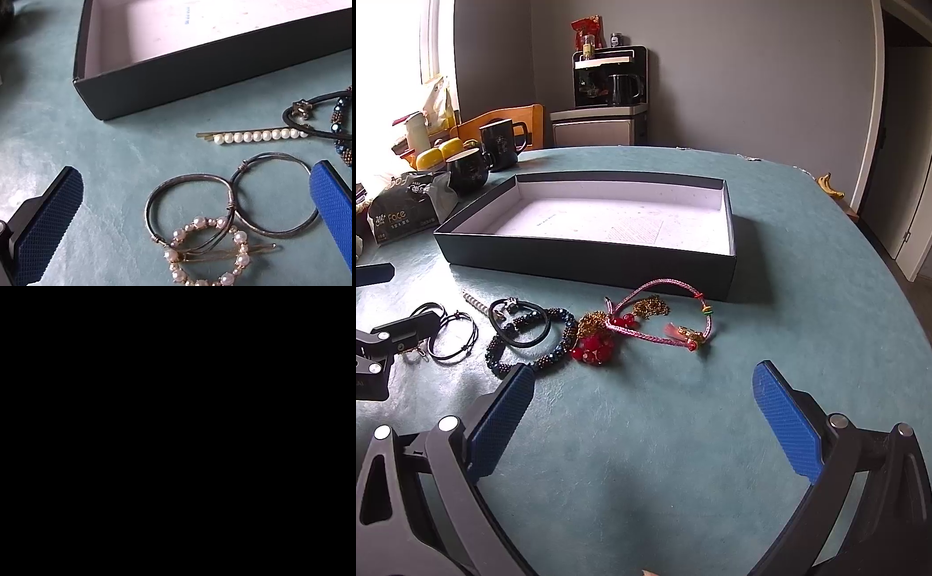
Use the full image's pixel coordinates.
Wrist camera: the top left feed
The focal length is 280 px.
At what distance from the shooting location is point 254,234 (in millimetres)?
132

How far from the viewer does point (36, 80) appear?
0.237 metres

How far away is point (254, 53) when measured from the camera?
0.549ft

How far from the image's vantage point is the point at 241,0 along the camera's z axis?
240 millimetres

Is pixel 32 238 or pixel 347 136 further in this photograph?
pixel 347 136

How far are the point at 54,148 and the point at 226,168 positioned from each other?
11.9 cm

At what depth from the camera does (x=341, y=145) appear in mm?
141

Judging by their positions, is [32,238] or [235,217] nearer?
[32,238]

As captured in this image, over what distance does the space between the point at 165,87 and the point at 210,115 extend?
0.034 meters

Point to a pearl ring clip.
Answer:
(211, 258)

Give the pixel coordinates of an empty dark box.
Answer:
(124, 84)

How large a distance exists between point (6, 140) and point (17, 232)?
6.27 inches

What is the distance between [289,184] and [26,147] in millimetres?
183

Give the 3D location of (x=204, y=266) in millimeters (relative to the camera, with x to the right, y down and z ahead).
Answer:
(12, 61, 129)

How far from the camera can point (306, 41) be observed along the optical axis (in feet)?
0.549

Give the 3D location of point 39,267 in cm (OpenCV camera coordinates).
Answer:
(-4.4, 4.2, 7.8)

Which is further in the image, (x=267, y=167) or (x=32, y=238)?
(x=267, y=167)

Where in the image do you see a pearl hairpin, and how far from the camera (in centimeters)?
(256, 137), 15.9 centimeters

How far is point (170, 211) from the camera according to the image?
149 mm

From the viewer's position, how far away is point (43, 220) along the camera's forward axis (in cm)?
8.4

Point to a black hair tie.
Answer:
(330, 116)
